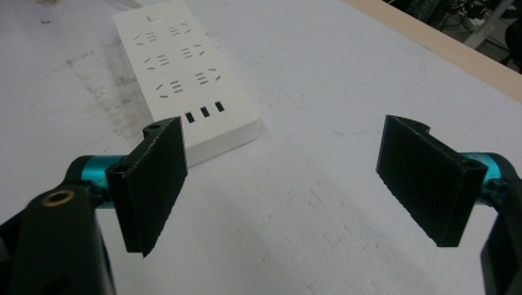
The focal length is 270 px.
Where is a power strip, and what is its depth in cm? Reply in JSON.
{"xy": [192, 90], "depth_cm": 24.8}
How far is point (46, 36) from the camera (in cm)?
32.6
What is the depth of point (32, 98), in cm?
27.1
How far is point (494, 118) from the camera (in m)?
0.283
